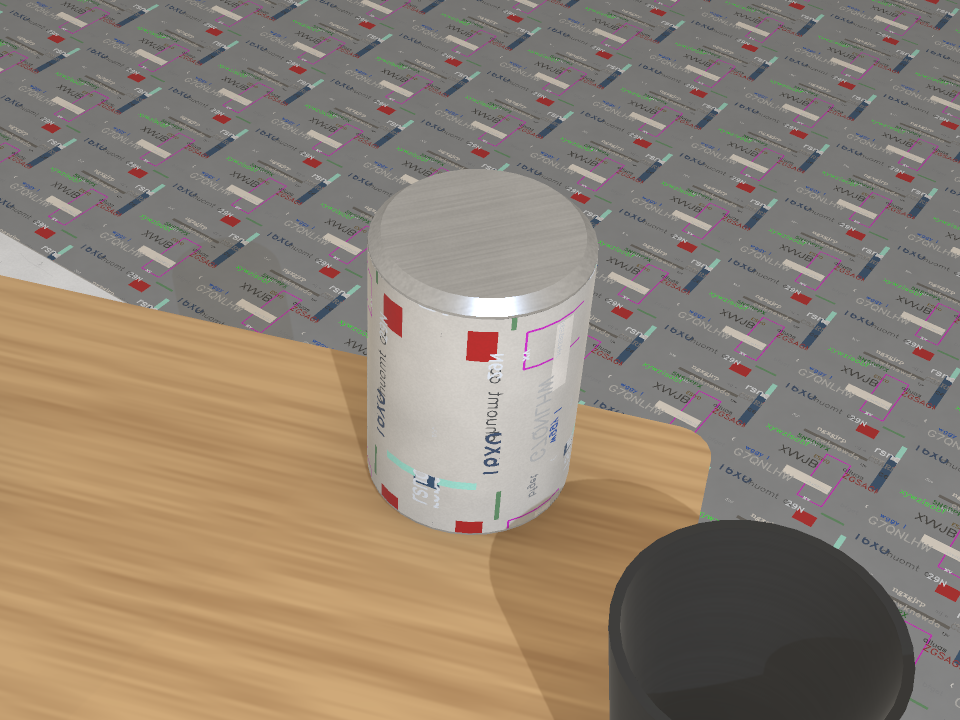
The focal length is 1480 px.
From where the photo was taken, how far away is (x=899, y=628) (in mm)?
383

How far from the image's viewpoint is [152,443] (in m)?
0.547

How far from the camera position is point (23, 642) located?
1.575 feet

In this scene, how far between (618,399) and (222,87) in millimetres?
891

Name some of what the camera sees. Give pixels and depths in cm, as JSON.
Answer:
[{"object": "can", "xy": [475, 347], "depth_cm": 45.6}]

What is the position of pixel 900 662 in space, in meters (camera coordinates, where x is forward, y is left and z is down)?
(0.377, -0.107, 0.077)

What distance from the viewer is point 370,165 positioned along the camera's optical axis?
7.290 ft

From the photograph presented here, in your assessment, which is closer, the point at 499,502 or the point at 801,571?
the point at 801,571

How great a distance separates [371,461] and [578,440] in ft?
0.270

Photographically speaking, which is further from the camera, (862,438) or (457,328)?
(862,438)

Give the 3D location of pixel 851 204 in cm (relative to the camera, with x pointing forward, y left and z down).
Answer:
(221.5, -55.5, -23.2)

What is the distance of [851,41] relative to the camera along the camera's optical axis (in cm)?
255.8

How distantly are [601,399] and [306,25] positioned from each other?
0.980 metres

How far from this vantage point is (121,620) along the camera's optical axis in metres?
0.488

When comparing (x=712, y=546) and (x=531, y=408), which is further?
(x=531, y=408)

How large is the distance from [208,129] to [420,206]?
1.856 m

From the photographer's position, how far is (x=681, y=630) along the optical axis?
0.424m

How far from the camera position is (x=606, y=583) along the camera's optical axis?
20.09 inches
